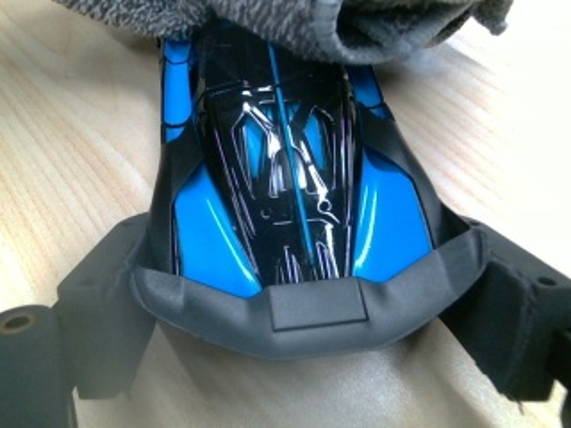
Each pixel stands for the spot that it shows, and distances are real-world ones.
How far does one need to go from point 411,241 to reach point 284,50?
0.06 metres

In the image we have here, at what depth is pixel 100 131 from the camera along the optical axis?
130 mm

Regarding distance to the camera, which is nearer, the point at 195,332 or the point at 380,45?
the point at 195,332

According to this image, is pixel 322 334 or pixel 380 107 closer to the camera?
pixel 322 334

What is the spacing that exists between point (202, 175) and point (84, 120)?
7.4 centimetres

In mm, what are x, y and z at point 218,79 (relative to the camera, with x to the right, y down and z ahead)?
(-17, -35, 98)

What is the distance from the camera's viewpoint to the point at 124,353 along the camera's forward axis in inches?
2.66

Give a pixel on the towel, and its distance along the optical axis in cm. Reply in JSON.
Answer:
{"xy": [311, 22], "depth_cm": 8.7}

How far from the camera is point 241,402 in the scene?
9.1 cm

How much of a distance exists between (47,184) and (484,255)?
122mm

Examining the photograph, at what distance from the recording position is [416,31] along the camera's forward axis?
10.5 cm

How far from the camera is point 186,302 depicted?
2.40 inches

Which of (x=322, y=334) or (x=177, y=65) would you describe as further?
(x=177, y=65)

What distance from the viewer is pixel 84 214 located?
0.11 m

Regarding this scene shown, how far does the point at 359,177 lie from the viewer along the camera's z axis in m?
0.09

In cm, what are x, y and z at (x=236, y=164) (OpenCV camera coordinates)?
(-1.1, -1.1, 8.8)

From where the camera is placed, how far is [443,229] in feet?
0.24

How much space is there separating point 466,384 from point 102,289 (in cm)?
8.6
